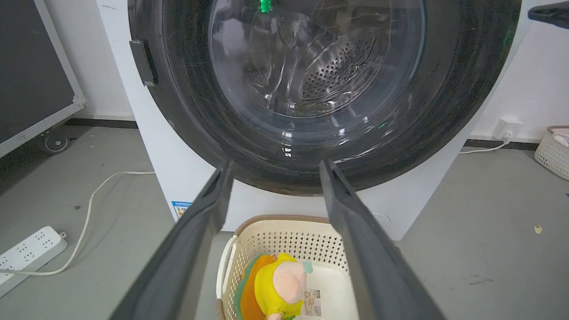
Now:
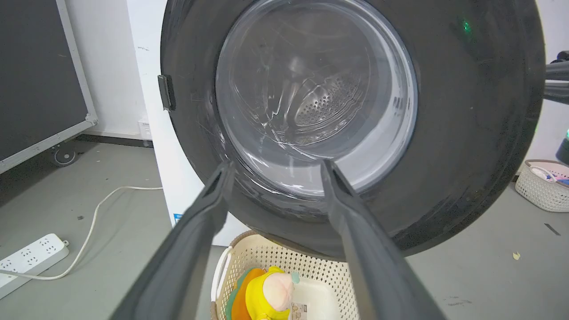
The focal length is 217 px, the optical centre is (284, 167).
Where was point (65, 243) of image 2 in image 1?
[62, 236]
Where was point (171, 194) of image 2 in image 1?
[166, 179]
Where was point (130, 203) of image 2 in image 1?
[127, 189]
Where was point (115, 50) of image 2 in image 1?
[95, 21]
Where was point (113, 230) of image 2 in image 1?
[112, 219]
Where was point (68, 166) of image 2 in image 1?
[61, 153]
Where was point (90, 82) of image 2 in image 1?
[73, 61]
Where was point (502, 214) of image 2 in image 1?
[522, 185]
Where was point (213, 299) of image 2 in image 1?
[219, 296]
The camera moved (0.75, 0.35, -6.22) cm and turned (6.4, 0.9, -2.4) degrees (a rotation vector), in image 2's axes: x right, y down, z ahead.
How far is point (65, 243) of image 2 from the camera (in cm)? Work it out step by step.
Same point in image 1: (62, 236)
Lens distortion: too large to triangulate
Depth by eye: about 59.5 cm
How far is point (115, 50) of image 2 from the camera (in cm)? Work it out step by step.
Same point in image 1: (95, 21)
Lens distortion: too large to triangulate
Depth by eye: about 88.8 cm
